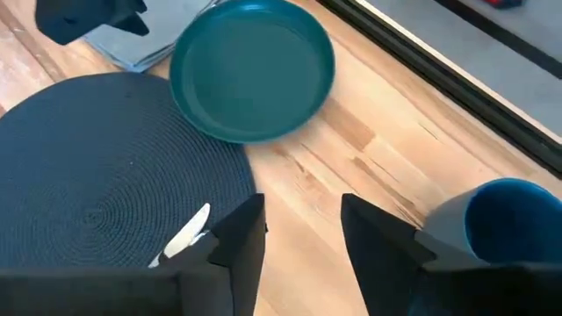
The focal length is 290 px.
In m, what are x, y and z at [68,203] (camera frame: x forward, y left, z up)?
(0.338, 0.252, -0.053)

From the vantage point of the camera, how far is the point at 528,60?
1.282m

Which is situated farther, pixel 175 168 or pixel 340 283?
pixel 175 168

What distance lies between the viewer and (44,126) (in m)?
0.369

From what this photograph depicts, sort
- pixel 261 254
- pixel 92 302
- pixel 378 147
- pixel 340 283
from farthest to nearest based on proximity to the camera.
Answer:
pixel 378 147 > pixel 340 283 > pixel 261 254 > pixel 92 302

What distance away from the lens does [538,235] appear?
23.3 centimetres

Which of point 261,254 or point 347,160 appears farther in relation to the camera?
point 347,160

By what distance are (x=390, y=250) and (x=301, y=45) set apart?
350 mm

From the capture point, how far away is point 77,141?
360 mm

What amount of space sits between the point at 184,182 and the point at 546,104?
5.078ft

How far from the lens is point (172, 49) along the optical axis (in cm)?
39.2

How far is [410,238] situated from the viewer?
70mm

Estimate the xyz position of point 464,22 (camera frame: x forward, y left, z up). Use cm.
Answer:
(135.4, -88.8, 65.4)

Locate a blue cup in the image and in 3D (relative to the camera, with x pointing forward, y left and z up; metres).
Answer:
(496,219), at (0.274, -0.210, -0.058)

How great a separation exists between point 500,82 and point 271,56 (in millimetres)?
1342

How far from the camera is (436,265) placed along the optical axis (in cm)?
5.7

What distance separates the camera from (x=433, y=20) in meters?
1.367

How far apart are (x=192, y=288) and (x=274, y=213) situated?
29.1cm
